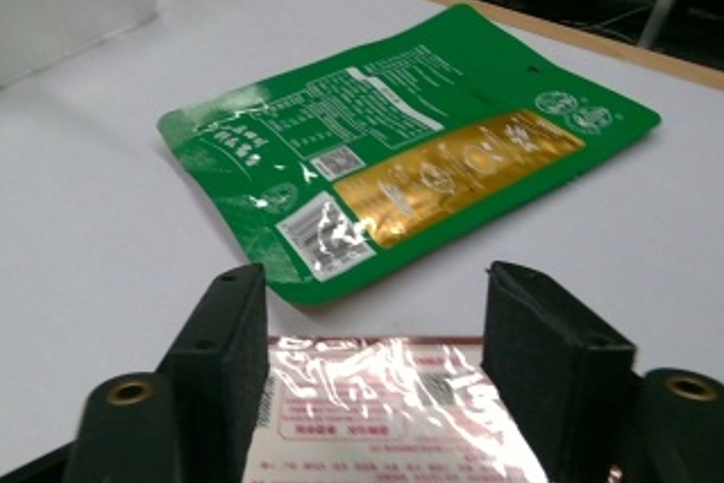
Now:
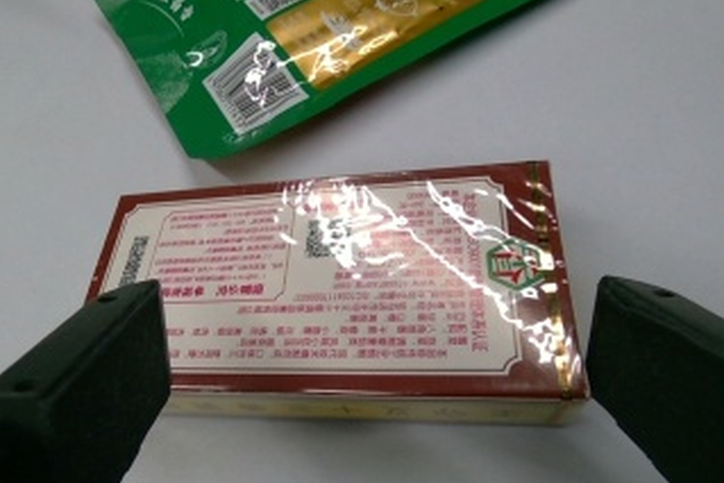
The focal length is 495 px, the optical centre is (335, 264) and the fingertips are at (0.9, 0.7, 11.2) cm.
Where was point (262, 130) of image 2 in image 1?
[339, 278]
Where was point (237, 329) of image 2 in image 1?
[371, 465]
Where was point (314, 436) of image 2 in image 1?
out of view
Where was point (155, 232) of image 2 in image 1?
[280, 373]
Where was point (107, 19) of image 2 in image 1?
[173, 154]
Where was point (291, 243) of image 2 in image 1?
[405, 392]
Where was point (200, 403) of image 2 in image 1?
out of view
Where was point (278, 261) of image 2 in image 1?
[396, 407]
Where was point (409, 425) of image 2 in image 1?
out of view
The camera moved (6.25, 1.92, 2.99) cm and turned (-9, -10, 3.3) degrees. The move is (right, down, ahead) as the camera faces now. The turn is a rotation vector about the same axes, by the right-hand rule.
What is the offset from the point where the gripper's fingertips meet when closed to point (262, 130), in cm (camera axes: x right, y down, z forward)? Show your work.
Match in image 1: (339, 278)
Lens distortion: small
Corrected for the turn = (339, 278) rotated by (9, 10, -3.3) degrees = (425, 196)
Shift in x = 425 - 262 = 163 px
Pixels from centre = 425 - 335 = 90 px
Depth = (focal length * move right - pixels from centre * move ahead) / shift = (495 * 6.25 - 90 * 2.99) / 163 = (3093.75 - 269.1) / 163 = 2824.65 / 163 = 17.3 cm
Right of the camera = (x - centre x) * depth / focal length = (262 - 335) * 17.3 / 495 = -2.6 cm
Down from the camera = (y - centre y) * depth / focal length = (130 - 264) * 17.3 / 495 = -4.7 cm
Offset = (right, down, depth) - fingertips = (-2.6, -4.7, 17.3) - (0.9, 0.7, 11.2) = (-3.5, -5.4, 6.1) cm
Is that point where the fingertips would close? no
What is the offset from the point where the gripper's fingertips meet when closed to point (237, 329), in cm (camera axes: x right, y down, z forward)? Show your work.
Match in image 1: (371, 465)
Lens distortion: small
Corrected for the turn = (371, 465) rotated by (9, 10, -3.3) degrees = (465, 379)
Shift in x = 465 - 237 = 228 px
Pixels from centre = 465 - 335 = 130 px
Depth = (focal length * move right - pixels from centre * move ahead) / shift = (495 * 6.25 - 130 * 2.99) / 228 = (3093.75 - 388.7) / 228 = 2705.05 / 228 = 11.9 cm
Right of the camera = (x - centre x) * depth / focal length = (237 - 335) * 11.9 / 495 = -2.4 cm
Down from the camera = (y - centre y) * depth / focal length = (329 - 264) * 11.9 / 495 = 1.6 cm
Offset = (right, down, depth) - fingertips = (-2.4, 1.6, 11.9) - (0.9, 0.7, 11.2) = (-3.3, 0.9, 0.7) cm
Is that point where the fingertips would close? maybe
